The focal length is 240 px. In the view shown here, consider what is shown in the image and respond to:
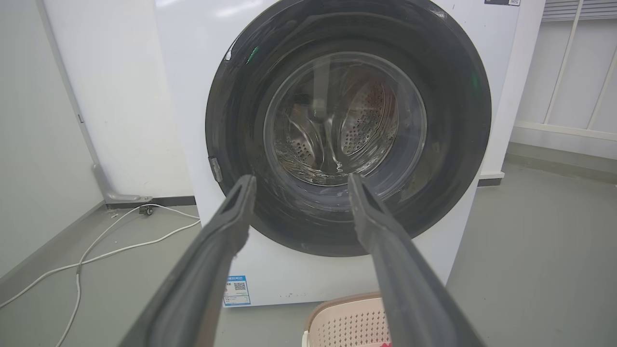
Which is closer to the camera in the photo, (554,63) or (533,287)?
(533,287)

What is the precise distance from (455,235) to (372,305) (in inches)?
10.29

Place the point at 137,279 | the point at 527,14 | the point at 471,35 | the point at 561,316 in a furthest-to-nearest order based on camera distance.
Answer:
the point at 527,14 > the point at 137,279 > the point at 561,316 > the point at 471,35

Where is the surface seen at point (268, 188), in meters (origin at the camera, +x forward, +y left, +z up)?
(0.477, 0.078, -0.044)

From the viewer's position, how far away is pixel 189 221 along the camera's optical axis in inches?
41.60

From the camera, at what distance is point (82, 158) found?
38.84 inches

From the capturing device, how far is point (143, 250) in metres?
0.89

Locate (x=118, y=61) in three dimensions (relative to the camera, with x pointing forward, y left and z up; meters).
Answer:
(0.883, 0.728, 0.405)

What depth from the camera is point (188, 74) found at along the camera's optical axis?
1.309 ft

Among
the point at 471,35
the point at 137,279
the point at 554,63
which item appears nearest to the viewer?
the point at 471,35

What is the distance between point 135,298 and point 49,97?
803mm

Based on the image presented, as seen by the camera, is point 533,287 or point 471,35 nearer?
point 471,35

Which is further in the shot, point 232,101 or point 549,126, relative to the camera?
point 549,126

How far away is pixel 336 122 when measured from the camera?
1.632 ft

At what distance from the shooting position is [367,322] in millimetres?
534

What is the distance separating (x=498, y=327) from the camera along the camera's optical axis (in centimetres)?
57.5

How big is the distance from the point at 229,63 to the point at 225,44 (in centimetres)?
4.4

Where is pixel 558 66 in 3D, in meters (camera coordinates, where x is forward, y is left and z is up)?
(1.247, -1.418, 0.567)

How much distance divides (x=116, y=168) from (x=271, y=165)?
3.260 ft

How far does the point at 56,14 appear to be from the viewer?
0.80 m

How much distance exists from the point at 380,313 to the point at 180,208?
1.00m

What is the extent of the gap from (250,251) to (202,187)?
0.19 meters

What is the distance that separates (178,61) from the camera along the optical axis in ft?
1.28
